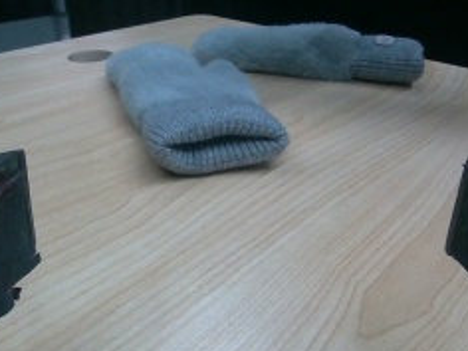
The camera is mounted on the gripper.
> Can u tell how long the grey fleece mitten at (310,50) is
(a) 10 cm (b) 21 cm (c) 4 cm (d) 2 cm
(b) 21 cm
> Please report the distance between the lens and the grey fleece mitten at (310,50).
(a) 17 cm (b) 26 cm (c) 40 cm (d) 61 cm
(c) 40 cm
